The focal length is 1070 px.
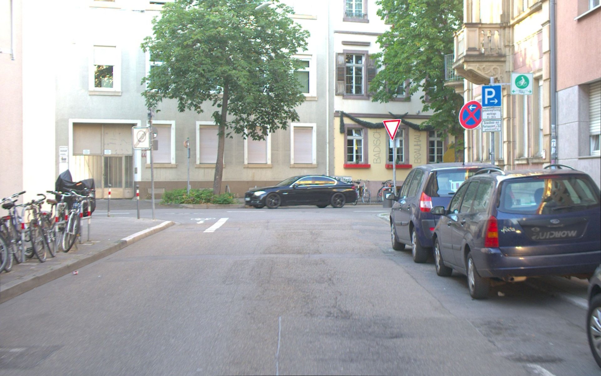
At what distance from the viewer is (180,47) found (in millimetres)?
44500

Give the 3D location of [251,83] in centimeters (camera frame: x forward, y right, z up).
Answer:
(4405, -192, 410)

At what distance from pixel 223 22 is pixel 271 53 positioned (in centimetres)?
343

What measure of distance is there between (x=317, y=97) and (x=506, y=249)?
4361 cm

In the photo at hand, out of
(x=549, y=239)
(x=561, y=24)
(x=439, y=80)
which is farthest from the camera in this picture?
(x=439, y=80)

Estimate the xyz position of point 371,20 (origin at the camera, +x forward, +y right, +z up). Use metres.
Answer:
(56.57, 3.85, 8.59)

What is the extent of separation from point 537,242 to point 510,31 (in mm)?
16923

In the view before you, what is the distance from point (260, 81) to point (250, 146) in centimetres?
874

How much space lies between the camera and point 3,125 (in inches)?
964

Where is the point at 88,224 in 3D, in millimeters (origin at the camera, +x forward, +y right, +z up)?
(21216, -4164, -791)

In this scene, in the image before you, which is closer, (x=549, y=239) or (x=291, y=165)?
(x=549, y=239)

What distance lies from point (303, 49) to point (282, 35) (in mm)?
2153

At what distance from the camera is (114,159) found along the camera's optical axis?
171 ft

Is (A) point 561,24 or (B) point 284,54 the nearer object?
(A) point 561,24

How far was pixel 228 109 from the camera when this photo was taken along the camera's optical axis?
53582 mm

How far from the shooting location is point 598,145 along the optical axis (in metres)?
21.1

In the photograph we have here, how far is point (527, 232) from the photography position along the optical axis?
12024mm

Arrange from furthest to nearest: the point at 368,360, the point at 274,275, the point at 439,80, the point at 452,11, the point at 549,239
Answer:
1. the point at 439,80
2. the point at 452,11
3. the point at 274,275
4. the point at 549,239
5. the point at 368,360

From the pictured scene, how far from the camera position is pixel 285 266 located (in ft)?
55.2

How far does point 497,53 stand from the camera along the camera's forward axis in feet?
91.9

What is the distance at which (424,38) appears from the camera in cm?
4897

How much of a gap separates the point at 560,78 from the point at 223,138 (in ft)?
104
